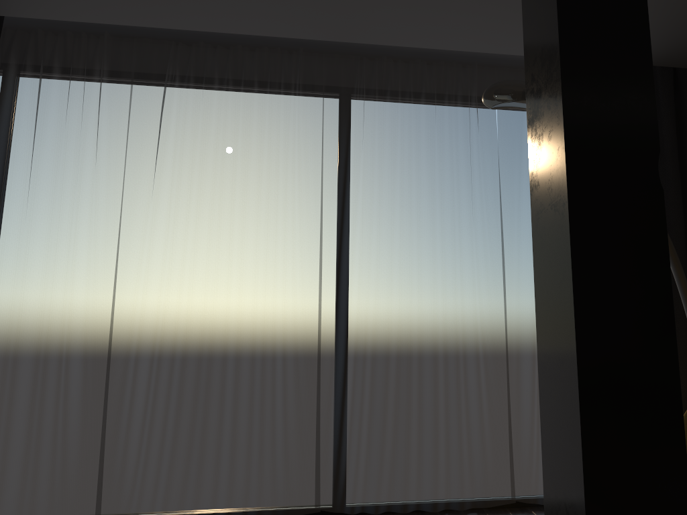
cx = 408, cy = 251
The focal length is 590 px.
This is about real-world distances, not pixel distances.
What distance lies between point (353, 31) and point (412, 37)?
1.03ft

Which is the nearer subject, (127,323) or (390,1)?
(390,1)

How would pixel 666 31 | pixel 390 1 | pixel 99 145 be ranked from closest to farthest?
pixel 390 1
pixel 666 31
pixel 99 145

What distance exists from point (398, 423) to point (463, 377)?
460mm

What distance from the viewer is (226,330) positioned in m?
3.28

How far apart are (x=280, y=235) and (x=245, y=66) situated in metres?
1.04

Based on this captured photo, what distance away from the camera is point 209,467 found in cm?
311

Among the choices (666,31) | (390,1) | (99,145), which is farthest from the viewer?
(99,145)

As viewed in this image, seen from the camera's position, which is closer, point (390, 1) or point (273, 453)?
point (390, 1)

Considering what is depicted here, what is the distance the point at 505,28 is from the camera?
3023mm

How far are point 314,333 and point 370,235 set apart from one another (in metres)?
0.65

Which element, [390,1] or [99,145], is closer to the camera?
[390,1]

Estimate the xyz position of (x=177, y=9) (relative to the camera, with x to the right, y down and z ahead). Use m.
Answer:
(-1.11, -1.17, 2.85)

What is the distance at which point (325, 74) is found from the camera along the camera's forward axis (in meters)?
3.60

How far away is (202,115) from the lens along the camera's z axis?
134 inches

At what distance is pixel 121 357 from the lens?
124 inches

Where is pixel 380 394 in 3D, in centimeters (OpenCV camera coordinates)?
(-16, 80, 330)

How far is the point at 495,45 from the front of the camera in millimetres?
3189

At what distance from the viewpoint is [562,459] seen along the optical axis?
430mm

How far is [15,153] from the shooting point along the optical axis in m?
3.21

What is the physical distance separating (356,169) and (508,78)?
120 centimetres

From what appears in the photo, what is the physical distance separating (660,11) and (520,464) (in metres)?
2.51

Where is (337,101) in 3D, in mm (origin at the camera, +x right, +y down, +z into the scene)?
(-428, -912, 3584)
